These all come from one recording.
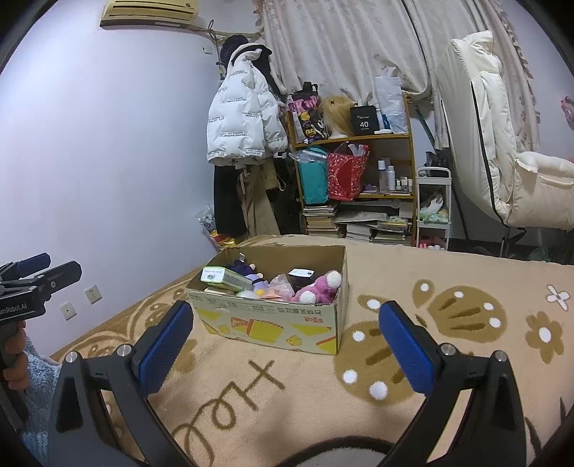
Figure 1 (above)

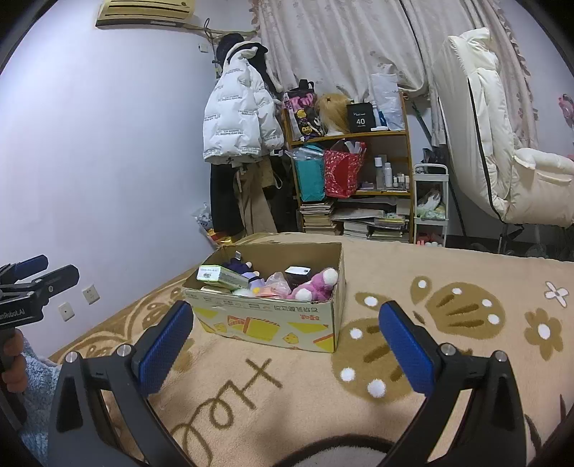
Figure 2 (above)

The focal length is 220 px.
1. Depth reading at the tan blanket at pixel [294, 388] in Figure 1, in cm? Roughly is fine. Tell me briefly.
25cm from the camera.
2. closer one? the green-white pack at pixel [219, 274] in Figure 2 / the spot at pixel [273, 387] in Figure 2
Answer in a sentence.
Pretty sure it's the spot at pixel [273, 387] in Figure 2.
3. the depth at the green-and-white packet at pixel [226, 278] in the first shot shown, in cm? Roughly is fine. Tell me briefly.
Roughly 33cm.
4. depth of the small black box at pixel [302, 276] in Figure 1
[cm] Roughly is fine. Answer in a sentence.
The camera is 38cm from the small black box at pixel [302, 276] in Figure 1.
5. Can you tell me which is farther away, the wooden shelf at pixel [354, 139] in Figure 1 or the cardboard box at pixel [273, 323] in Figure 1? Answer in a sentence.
The wooden shelf is more distant.
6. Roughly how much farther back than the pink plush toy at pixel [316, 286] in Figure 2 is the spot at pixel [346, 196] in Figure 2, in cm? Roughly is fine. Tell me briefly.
Close to 86cm.
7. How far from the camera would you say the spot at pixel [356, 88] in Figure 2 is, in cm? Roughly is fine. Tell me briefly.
Somewhere near 102cm.
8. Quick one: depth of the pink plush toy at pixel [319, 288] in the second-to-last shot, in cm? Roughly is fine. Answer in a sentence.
Its depth is about 28cm.
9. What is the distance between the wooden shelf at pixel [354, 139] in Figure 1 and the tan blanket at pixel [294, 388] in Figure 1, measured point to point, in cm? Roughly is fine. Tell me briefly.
About 113cm apart.
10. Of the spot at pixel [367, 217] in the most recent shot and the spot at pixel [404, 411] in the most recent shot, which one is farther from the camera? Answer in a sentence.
The spot at pixel [367, 217] in the most recent shot is further away.
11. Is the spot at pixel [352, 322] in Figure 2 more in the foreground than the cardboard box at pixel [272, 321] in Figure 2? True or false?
False
